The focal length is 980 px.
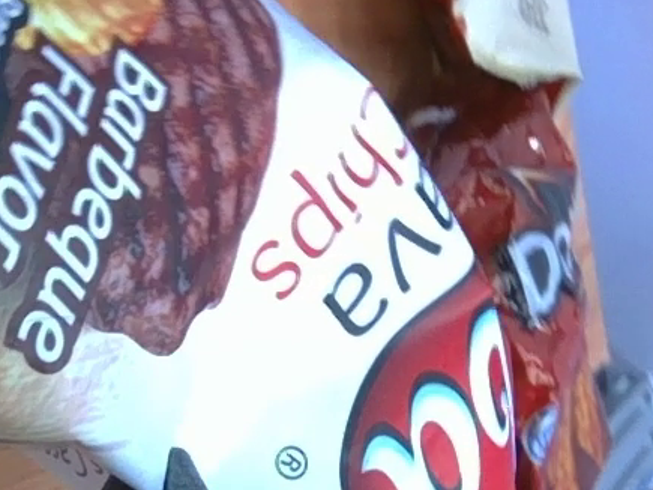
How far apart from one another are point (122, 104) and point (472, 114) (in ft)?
1.026

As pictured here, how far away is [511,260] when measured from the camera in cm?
37.4

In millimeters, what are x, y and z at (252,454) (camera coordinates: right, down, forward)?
(-10, 28, 130)

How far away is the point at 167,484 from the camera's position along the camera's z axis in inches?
4.68

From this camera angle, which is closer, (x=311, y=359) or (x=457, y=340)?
(x=311, y=359)

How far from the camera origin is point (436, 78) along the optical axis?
0.466 metres

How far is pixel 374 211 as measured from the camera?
14.8cm

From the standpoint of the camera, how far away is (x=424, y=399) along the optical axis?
0.154 m

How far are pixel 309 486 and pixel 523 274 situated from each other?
252 millimetres

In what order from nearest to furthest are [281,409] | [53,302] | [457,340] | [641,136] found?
1. [53,302]
2. [281,409]
3. [457,340]
4. [641,136]

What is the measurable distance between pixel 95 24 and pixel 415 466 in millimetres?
82

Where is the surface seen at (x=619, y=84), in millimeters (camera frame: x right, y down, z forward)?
(191, -105, 710)

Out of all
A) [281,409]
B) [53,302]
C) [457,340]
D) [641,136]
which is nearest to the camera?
[53,302]

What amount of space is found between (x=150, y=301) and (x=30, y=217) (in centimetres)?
2.0

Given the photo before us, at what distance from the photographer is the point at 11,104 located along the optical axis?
104 millimetres

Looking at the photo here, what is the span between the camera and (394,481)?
149 mm

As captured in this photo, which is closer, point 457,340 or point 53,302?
point 53,302

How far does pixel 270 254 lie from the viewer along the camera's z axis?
0.133 metres

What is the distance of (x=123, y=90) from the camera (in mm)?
116

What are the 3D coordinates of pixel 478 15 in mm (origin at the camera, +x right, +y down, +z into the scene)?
(54, -85, 394)

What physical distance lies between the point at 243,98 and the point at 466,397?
6.3cm

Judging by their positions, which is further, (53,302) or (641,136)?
(641,136)

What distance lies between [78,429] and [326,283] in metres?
0.044
